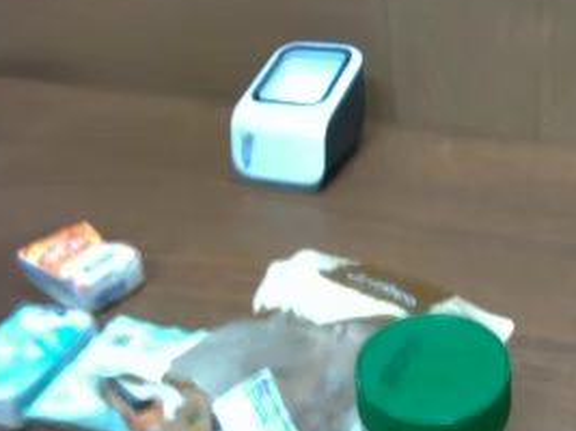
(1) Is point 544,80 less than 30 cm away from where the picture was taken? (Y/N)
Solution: N
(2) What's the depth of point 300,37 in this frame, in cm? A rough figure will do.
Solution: 72 cm, roughly.
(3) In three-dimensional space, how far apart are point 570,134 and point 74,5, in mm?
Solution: Close to 602 mm.
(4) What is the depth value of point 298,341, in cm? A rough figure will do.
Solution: 36 cm or so.
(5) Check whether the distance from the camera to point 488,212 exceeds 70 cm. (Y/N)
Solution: N
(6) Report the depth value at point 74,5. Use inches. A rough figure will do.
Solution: Roughly 35 in from the viewpoint.
